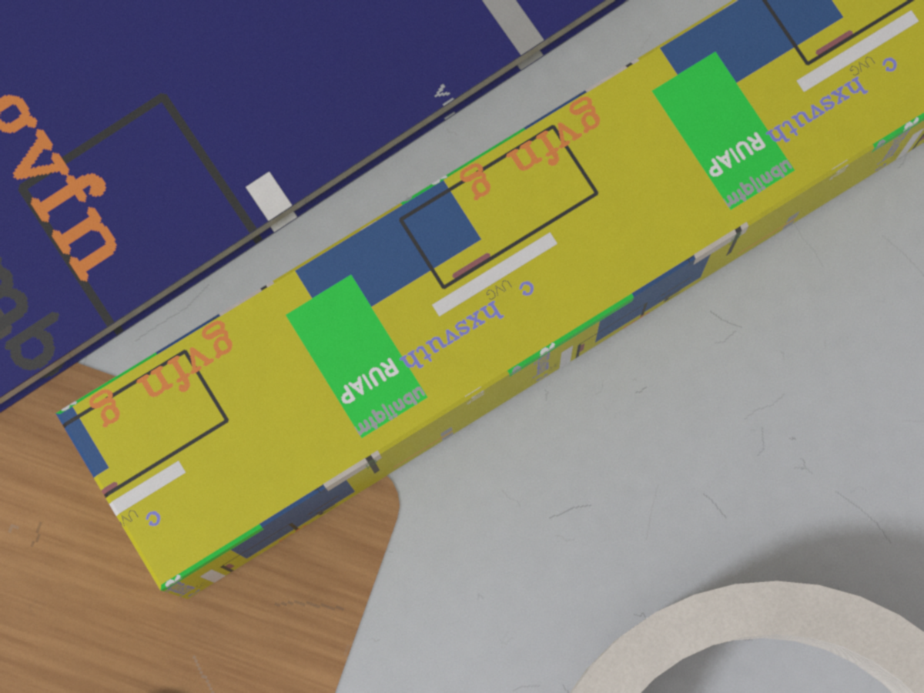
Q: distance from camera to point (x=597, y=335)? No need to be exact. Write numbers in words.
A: forty-four centimetres
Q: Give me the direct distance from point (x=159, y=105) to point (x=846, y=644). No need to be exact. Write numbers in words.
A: eighteen centimetres
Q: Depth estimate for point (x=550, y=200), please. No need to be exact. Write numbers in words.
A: forty-three centimetres
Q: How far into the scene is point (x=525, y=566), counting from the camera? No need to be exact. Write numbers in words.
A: forty-five centimetres
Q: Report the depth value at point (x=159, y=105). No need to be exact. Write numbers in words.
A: forty-six centimetres
